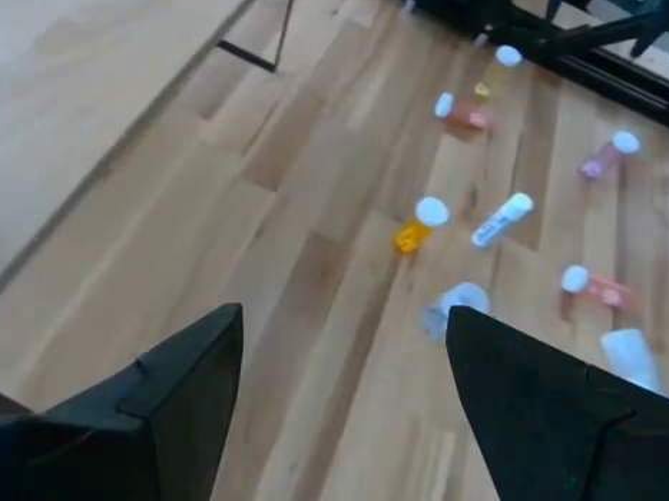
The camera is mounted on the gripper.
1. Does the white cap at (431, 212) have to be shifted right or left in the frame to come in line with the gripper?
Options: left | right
left
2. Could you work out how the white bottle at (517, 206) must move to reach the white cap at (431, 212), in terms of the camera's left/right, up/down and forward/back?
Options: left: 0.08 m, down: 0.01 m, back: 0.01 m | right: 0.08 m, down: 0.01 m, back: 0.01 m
left: 0.08 m, down: 0.01 m, back: 0.01 m
